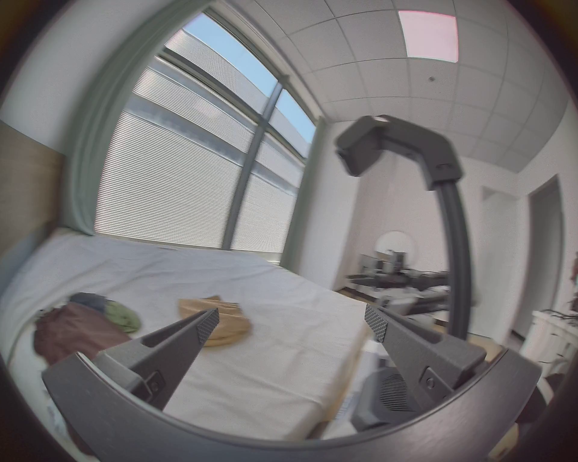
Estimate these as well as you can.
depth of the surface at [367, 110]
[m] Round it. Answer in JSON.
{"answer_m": 1.9}

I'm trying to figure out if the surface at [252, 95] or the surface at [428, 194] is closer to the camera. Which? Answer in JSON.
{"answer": "surface at [252, 95]"}

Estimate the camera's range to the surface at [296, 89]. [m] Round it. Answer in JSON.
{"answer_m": 1.8}

